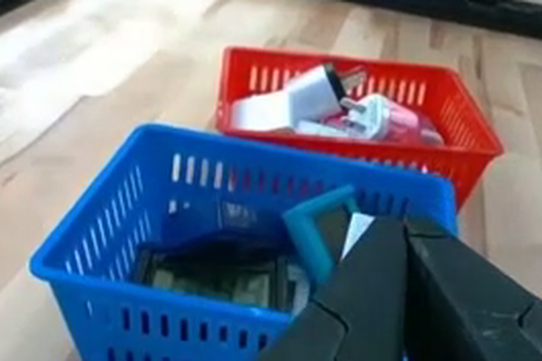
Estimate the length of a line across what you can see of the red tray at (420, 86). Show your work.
Actual size ~ 17.7 cm
Opposite edges: (222, 65), (501, 152)
Size in the image = sqrt((501 - 222)**2 + (152 - 65)**2) = 292 px
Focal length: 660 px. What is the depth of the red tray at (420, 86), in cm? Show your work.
Distance = focal length * actual size / size in the image = 660 * 17.7 / 292 = 40.0 cm
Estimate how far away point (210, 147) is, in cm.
31.7
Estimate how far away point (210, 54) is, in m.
0.545
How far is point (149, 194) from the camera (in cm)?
31.0
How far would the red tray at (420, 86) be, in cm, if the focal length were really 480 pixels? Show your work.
Distance = focal length * actual size / size in the image = 480 * 17.7 / 292 = 29.1 cm
